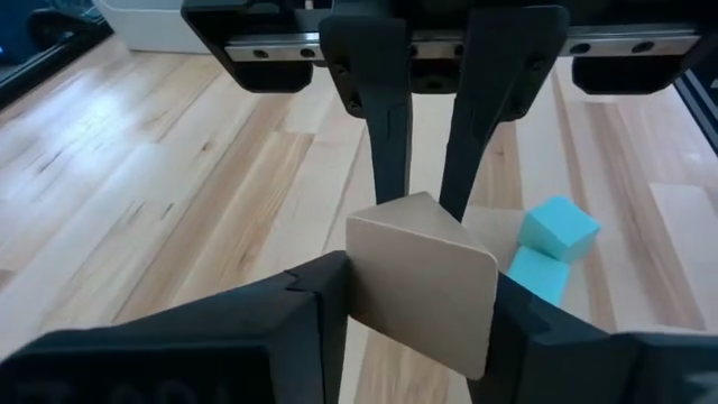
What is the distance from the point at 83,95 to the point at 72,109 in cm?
3.0

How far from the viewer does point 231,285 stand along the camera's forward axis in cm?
23.7

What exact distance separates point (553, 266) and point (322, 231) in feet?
0.486

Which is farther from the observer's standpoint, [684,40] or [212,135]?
[212,135]

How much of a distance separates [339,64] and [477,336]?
0.095 m

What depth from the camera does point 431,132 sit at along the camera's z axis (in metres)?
0.321

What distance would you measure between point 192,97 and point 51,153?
0.147 metres

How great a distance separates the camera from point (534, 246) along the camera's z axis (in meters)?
0.215

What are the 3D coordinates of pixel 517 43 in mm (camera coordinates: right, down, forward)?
(45, -48, 106)

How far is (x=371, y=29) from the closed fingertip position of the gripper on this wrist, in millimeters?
74

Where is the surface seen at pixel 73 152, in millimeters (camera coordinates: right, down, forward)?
(-287, -54, 357)

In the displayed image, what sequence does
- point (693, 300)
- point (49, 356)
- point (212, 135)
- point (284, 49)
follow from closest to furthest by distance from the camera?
point (49, 356) < point (284, 49) < point (693, 300) < point (212, 135)

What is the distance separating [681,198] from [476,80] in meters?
0.234

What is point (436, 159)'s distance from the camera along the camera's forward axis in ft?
0.978

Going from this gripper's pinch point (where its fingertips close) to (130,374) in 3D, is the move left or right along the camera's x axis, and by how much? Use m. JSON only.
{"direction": "left", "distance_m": 0.033}

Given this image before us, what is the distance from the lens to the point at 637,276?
0.701 feet

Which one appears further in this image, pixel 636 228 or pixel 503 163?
pixel 503 163

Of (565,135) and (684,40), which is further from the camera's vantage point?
(565,135)

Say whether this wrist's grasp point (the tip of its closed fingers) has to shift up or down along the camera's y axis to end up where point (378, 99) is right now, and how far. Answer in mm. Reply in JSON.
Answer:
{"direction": "up", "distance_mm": 54}

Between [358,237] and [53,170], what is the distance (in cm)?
38.7

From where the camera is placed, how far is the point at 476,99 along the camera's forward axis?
4.42 inches

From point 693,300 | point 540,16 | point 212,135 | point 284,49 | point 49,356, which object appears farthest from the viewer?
point 212,135

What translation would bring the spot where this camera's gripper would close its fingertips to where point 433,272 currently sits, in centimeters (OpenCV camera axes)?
(0.5, -0.5, -3.0)

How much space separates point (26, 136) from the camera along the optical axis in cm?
38.7

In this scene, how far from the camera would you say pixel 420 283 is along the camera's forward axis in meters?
0.082

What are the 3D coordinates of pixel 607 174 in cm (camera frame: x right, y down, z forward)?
(18.3, -2.4, 27.0)

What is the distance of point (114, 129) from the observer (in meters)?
0.378
